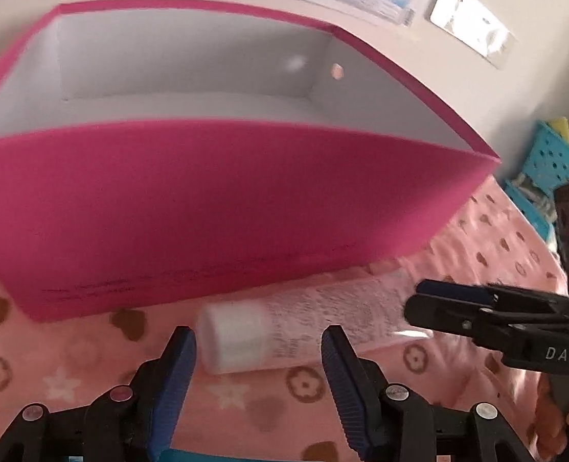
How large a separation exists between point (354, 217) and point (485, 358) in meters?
0.160

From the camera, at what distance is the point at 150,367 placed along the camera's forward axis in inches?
3.36

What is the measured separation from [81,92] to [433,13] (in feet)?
1.529

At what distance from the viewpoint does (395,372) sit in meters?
0.165

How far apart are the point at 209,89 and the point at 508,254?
15.26 inches

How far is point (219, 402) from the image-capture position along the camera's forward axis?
126 mm

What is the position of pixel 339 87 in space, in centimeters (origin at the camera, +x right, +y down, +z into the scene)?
(6.3, -15.9, 31.9)

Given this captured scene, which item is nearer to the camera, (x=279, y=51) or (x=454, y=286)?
(x=454, y=286)

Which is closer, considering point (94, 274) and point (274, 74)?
point (94, 274)

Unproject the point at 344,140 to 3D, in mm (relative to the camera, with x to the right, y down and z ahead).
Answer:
(22, -33, 110)

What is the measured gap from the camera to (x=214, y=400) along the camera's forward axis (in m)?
0.126

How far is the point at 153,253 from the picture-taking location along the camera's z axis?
118 millimetres

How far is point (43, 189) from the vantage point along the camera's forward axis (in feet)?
0.238

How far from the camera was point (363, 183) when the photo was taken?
13.6 cm

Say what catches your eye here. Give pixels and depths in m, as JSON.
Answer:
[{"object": "white cap", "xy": [235, 337], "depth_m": 0.124}, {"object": "open magenta box", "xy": [207, 220], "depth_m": 0.116}]

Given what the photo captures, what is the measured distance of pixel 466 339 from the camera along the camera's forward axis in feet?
0.650

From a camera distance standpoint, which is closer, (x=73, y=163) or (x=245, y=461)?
(x=73, y=163)

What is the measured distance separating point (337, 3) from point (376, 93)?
0.148 meters
